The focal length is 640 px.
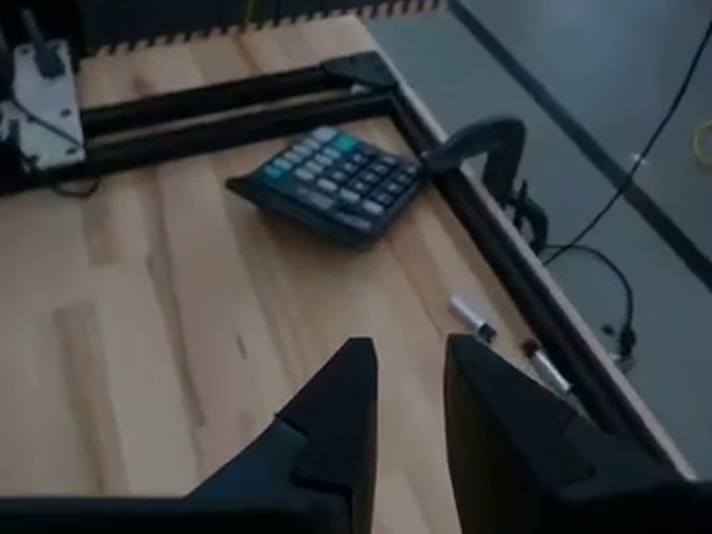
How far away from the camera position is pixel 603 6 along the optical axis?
2.501 metres

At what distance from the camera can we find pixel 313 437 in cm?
7.0

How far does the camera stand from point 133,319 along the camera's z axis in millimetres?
453

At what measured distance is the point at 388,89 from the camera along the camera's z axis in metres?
0.614

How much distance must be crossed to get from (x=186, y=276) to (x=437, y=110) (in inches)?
65.45

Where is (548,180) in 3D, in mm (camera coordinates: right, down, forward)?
(548, -246, 1836)

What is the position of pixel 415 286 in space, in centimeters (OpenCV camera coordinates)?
(4.5, 1.5, 49.0)

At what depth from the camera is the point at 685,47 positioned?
7.666 ft

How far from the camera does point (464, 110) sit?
2.026 m

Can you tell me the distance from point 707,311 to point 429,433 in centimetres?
140.0

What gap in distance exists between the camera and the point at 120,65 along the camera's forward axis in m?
0.648

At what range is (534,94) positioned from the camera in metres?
2.103

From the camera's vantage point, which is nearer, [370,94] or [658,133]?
[370,94]

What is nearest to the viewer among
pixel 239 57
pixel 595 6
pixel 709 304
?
pixel 239 57

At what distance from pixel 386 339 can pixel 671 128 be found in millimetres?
1909

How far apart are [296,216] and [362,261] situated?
0.211 feet

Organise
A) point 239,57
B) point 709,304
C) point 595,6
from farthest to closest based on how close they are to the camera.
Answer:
point 595,6 > point 709,304 > point 239,57

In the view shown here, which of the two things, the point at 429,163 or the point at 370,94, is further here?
the point at 370,94

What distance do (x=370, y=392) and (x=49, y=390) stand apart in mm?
395

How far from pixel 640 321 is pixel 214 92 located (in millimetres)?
1265

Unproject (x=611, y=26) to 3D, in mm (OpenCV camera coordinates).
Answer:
(959, -907, 2405)

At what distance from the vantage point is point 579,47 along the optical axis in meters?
2.304

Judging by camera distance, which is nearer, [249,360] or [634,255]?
[249,360]
